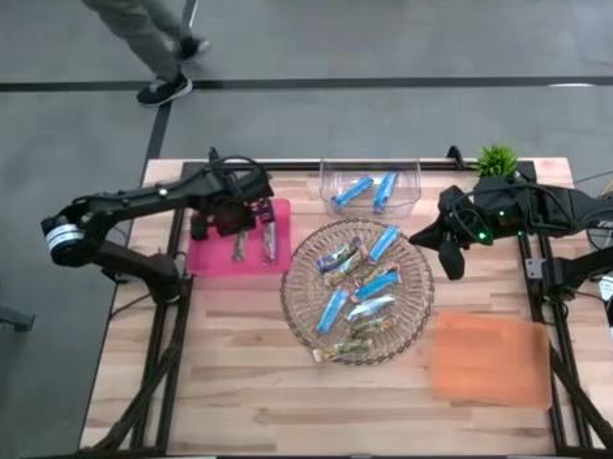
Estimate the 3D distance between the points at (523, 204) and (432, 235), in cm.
16.7
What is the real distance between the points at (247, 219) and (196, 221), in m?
0.111
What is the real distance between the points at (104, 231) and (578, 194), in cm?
76.6
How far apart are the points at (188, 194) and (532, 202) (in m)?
0.581
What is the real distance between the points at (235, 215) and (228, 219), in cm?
1.6
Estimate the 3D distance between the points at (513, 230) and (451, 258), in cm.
11.3
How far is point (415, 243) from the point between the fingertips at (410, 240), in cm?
1.3
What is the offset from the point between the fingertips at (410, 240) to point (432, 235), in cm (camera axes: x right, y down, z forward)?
3.3, -1.1, -4.4
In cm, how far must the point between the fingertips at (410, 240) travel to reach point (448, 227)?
7.5
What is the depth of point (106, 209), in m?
0.668
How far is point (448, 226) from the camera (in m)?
0.748
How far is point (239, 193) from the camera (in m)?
0.815
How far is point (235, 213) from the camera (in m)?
0.866
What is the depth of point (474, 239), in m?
0.704
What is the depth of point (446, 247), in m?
0.671
